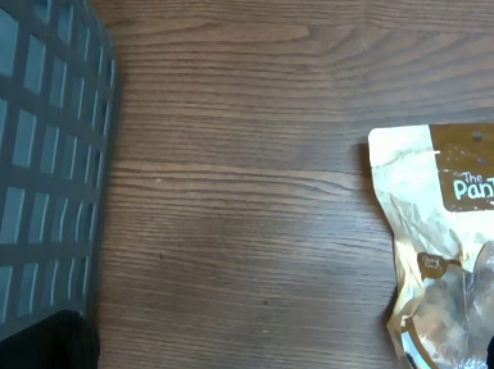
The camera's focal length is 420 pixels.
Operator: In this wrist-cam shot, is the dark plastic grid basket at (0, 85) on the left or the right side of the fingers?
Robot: Left
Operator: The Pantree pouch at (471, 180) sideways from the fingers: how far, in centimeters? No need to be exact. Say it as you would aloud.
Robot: Right by twelve centimetres
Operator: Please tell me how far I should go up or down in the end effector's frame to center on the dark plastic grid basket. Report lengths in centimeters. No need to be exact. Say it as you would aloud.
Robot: Up by three centimetres
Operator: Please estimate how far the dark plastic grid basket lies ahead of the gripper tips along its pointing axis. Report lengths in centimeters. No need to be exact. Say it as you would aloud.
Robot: Eleven centimetres
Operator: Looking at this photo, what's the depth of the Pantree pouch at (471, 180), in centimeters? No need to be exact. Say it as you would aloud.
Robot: Twenty-eight centimetres
